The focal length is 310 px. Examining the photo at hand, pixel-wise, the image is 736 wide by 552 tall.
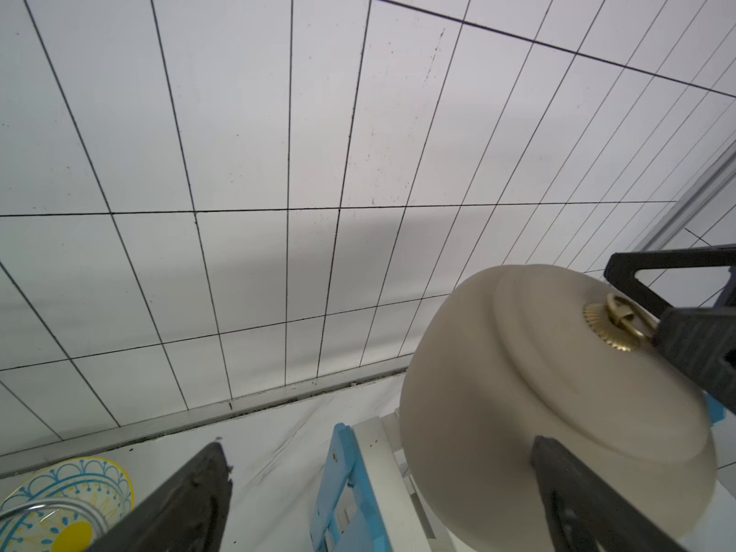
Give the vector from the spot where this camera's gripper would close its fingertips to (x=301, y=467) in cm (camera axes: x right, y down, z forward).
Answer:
(-8.8, 18.3, 31.0)

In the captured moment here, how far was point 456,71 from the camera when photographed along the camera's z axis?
0.26 m

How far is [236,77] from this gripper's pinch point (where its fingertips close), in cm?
23.2

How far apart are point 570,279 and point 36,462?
1.865 ft

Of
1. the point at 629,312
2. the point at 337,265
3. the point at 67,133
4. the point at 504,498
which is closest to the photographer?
the point at 504,498

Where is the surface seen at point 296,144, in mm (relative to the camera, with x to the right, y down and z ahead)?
(-57, -101, 255)

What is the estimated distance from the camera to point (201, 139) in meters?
0.23

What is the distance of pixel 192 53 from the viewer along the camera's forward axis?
19.8cm

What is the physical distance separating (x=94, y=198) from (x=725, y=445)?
3.130 feet

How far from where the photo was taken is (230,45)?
0.20 meters

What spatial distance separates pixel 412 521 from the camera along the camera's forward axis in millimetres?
156

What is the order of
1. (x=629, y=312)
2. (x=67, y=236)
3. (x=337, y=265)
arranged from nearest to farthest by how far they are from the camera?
(x=629, y=312) < (x=67, y=236) < (x=337, y=265)

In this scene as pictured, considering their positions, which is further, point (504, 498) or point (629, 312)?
point (629, 312)

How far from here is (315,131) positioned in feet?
0.83

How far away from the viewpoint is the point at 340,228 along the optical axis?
0.32m

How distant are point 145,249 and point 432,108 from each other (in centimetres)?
27.4

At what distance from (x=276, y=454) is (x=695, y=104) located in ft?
2.28

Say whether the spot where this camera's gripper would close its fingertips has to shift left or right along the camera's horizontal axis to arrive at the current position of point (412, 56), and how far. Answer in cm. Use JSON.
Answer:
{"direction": "right", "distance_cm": 3.2}

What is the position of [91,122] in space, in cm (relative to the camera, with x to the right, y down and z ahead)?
(-17.9, -9.3, 20.4)

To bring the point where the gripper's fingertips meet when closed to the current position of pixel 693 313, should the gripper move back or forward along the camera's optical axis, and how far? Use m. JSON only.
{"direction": "forward", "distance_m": 0.031}

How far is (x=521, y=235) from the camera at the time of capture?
45.9cm

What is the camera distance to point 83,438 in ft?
1.28

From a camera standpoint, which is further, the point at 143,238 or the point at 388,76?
the point at 143,238

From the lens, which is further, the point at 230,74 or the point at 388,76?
the point at 388,76

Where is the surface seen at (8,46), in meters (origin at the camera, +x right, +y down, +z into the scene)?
(-0.195, -0.116, 0.173)

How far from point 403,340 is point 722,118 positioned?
55.6 cm

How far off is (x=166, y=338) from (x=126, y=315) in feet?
0.15
